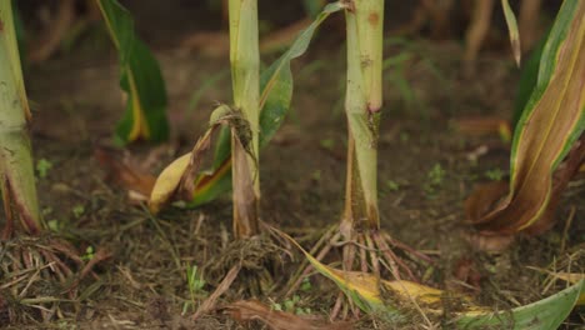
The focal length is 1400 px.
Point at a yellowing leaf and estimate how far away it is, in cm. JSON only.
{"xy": [168, 183], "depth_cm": 100.2}
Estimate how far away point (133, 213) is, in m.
1.052
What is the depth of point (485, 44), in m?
1.367
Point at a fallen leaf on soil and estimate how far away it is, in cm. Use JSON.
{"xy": [125, 173], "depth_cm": 106.8}
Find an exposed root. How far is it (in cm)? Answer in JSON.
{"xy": [363, 260], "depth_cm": 99.0}
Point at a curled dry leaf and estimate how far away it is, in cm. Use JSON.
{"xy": [193, 161], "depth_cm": 98.3}
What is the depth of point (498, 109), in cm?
128.1
